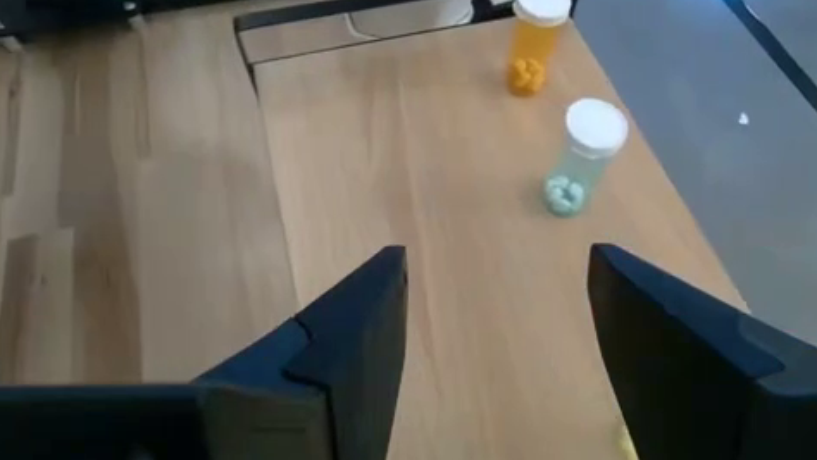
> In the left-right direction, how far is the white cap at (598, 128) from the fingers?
right by 4.8cm
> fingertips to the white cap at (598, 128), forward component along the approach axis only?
about 12.4cm
